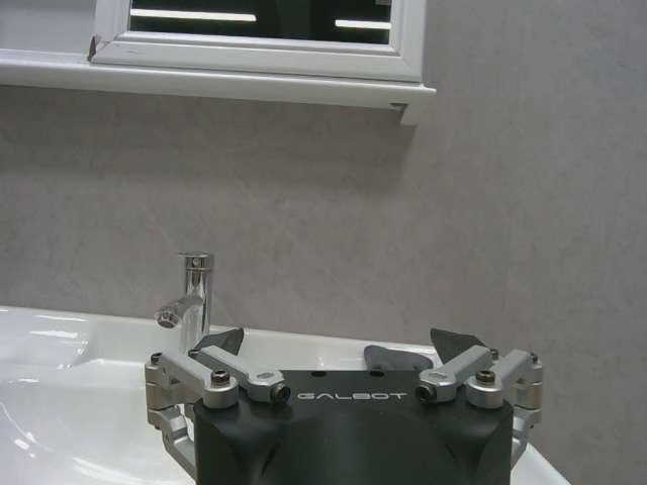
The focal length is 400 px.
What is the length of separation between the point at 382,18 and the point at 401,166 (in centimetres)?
22.2

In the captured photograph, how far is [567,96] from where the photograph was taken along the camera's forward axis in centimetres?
64.2

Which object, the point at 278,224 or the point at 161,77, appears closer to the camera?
the point at 161,77

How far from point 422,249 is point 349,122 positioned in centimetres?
24.4

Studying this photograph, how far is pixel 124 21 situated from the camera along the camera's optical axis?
576 mm

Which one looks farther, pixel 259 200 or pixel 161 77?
pixel 259 200

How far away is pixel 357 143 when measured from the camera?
66.3 cm

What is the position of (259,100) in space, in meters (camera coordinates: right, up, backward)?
(-0.096, 0.247, -0.672)

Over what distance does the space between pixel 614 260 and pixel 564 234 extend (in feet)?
0.292

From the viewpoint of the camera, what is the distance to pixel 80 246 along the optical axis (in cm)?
68.6

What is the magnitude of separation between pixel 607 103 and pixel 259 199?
59.5 cm

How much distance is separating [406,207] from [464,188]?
101 millimetres

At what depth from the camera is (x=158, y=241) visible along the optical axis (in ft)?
2.225

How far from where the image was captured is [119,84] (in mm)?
614

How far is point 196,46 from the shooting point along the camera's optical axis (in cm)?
56.6

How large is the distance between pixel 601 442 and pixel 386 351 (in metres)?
0.392

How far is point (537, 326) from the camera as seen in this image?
0.645 m

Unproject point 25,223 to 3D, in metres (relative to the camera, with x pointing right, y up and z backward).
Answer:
(-0.512, 0.038, -0.695)

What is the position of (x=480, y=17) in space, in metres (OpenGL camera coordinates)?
(0.276, 0.380, -0.651)

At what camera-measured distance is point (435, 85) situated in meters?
0.657
